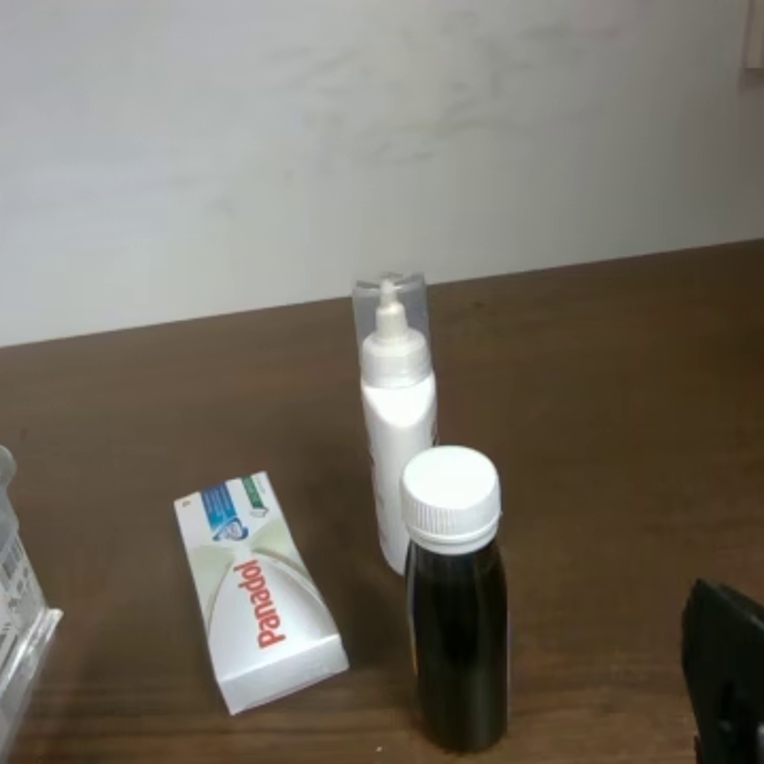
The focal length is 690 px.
Q: Moving forward 0.06m along where it's aimed, does the hand stay short of the white cap at (453,497)?
A: Yes.
Q: Do you need to move left to be aligned with the white cap at (453,497)?
A: No.
Q: so is the white Panadol box at (257,593) left of the tool tip or what
A: Yes.
Q: Give me the depth of the white Panadol box at (257,593).
A: ~0.298m.
Q: tool tip to the white spray bottle at (393,425), distance please
A: ~0.187m.
